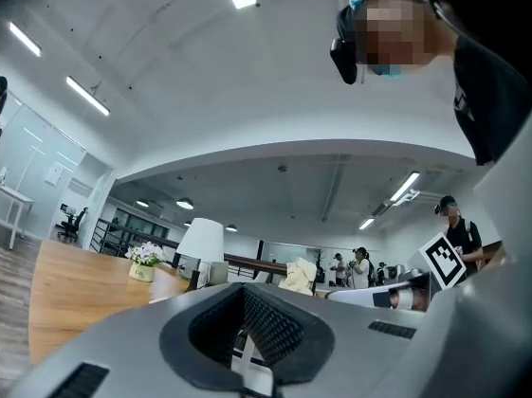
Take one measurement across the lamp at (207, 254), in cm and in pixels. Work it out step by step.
Physical span ≈ 17.3 cm
Edges: (180, 254), (223, 254)
Span in the image = 223 - 180 = 43 px
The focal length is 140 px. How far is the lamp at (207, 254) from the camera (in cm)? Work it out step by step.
Distance from the camera = focal length · physical span / span in the image = 140 · 17.3 / 43 = 56.3 cm
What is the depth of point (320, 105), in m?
1.410
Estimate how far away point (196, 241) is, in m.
0.541
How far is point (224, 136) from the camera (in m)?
1.804
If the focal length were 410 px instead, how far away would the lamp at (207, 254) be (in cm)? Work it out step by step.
Distance from the camera = focal length · physical span / span in the image = 410 · 17.3 / 43 = 165.0 cm
